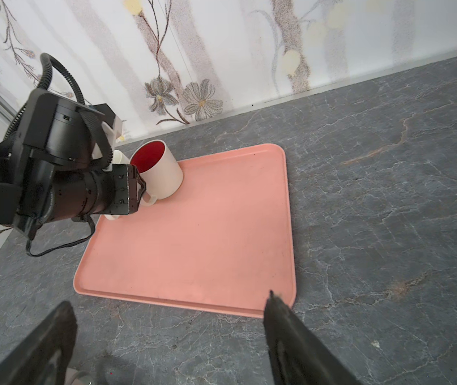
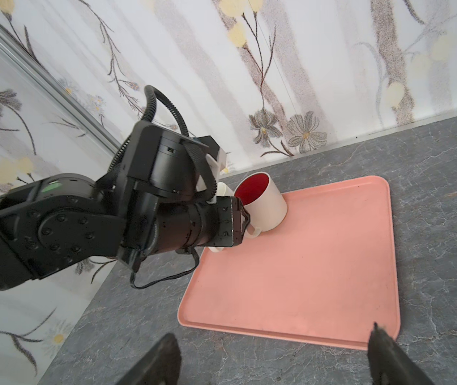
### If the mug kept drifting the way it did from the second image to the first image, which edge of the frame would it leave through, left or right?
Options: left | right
left

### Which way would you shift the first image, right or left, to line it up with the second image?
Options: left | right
right

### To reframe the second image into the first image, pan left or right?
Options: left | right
right

